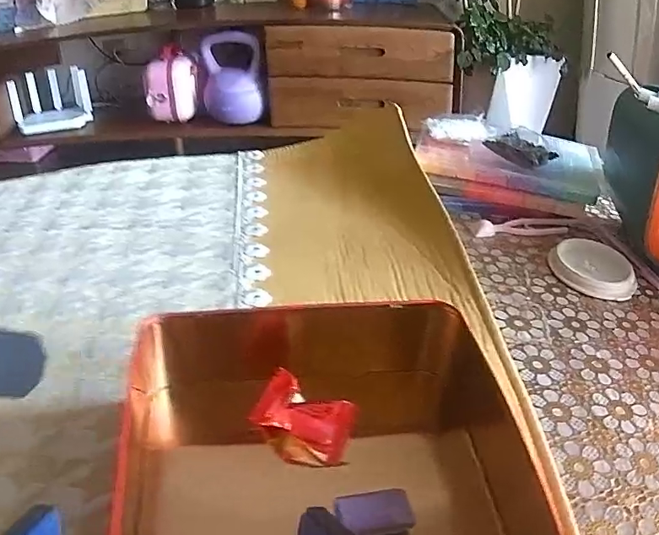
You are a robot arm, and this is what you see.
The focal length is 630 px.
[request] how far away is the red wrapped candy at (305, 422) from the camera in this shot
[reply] About 32.7 cm
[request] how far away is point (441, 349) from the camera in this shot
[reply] About 36.6 cm
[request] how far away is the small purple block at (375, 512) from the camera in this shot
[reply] About 28.2 cm
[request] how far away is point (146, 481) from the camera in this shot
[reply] About 30.6 cm
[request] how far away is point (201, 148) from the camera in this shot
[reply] About 190.5 cm
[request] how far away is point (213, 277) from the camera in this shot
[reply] About 49.1 cm
